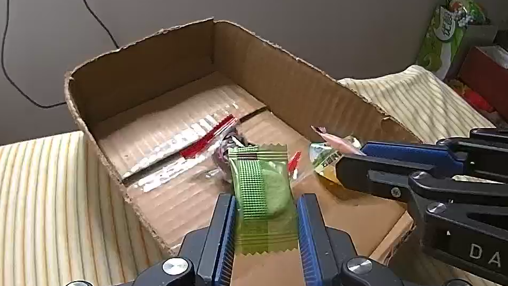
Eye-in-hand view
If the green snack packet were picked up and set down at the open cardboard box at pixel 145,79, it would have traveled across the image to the left.
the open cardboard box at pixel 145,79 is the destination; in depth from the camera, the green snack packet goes farther
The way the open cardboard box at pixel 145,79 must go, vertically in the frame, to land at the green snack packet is down.
